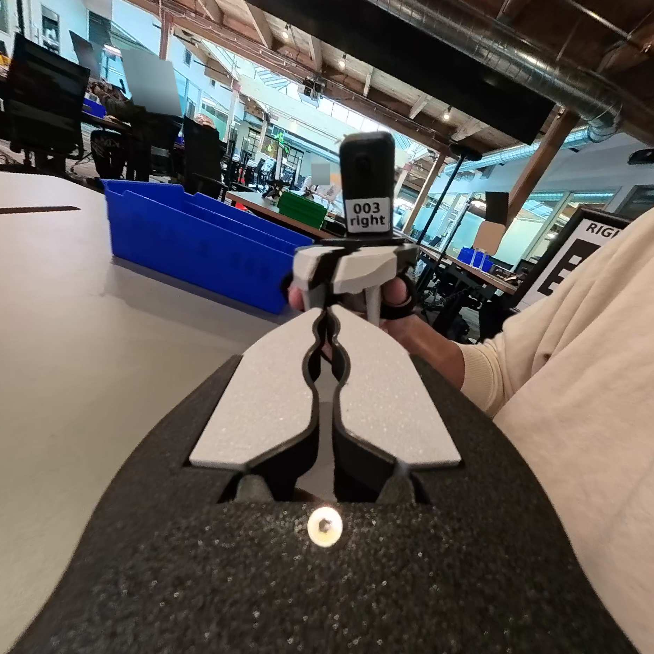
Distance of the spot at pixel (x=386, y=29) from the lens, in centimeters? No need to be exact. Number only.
325
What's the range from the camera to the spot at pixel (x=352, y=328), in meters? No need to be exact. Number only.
0.11
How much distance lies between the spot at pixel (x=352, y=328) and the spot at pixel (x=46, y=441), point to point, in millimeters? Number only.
213
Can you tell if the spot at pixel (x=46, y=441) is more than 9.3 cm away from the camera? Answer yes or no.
yes
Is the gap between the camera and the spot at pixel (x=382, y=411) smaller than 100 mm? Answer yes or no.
yes
